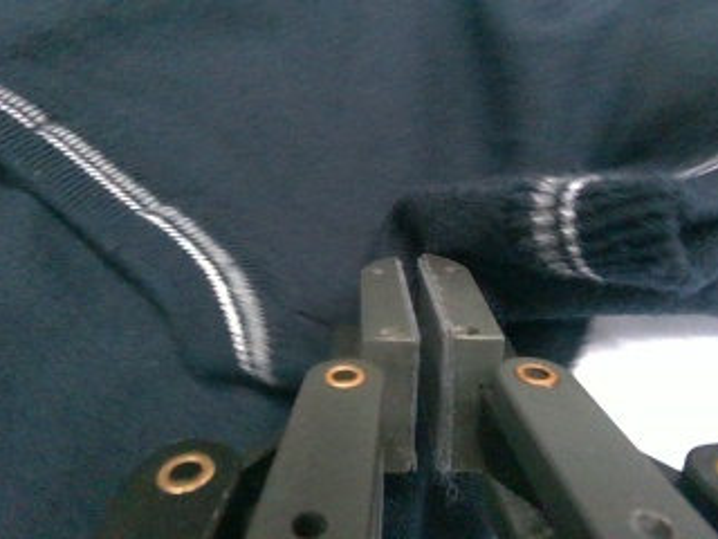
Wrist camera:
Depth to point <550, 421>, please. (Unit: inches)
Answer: 2.4 inches
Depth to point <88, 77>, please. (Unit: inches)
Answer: 7.0 inches
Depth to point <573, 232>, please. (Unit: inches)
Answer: 3.5 inches
